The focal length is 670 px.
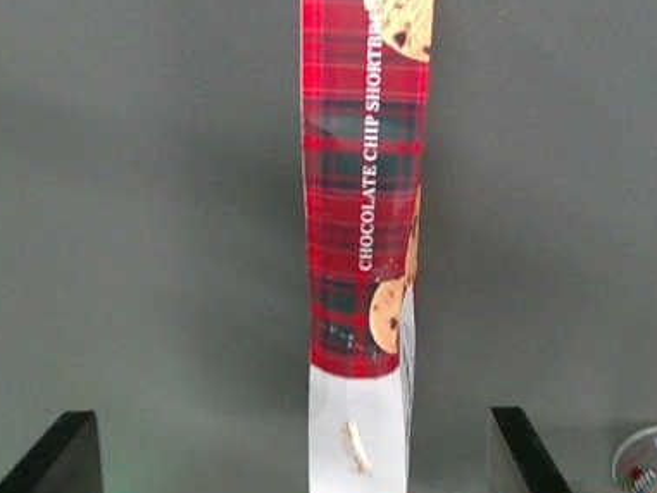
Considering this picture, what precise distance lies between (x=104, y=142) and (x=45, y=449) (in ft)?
0.660

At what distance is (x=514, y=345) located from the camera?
0.337m

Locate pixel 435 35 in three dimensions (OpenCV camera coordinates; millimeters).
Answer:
(45, -89, 275)

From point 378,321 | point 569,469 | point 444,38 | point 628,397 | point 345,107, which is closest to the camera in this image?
point 345,107

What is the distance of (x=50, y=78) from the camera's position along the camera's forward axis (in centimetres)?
29.6

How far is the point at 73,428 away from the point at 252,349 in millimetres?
209

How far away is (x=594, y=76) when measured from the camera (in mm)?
278

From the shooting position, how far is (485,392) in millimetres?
350

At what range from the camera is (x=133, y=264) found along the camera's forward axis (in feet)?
1.093

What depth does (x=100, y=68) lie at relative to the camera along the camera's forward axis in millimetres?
292

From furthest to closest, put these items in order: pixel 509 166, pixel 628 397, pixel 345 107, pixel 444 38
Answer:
1. pixel 628 397
2. pixel 509 166
3. pixel 444 38
4. pixel 345 107

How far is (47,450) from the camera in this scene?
13.2 cm

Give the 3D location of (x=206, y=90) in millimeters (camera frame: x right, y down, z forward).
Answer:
(-54, -69, 293)

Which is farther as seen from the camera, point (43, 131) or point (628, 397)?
point (628, 397)

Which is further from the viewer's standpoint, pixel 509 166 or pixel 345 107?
pixel 509 166

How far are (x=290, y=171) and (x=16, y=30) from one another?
13.5 centimetres

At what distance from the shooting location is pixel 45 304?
34.7 centimetres

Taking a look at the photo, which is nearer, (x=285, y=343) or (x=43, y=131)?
(x=43, y=131)

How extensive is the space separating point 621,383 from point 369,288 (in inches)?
7.35

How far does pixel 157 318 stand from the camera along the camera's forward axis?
1.133 ft

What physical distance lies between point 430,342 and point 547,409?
0.242 ft

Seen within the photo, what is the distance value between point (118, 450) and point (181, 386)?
0.200 ft

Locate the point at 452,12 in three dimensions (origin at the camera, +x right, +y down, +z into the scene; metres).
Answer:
(0.052, -0.097, 0.271)
